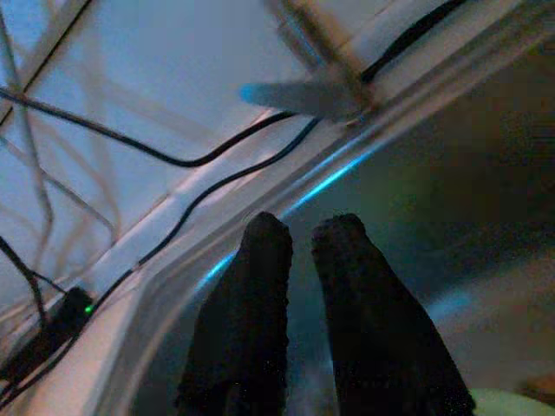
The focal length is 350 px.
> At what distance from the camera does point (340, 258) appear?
80 mm
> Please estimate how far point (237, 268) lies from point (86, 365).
341 mm
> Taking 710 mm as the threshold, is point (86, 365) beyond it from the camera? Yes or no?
No
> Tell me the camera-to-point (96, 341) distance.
355 mm
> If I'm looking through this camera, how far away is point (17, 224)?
366 mm
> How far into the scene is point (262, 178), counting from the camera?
318 mm
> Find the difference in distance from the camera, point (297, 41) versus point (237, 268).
156 mm
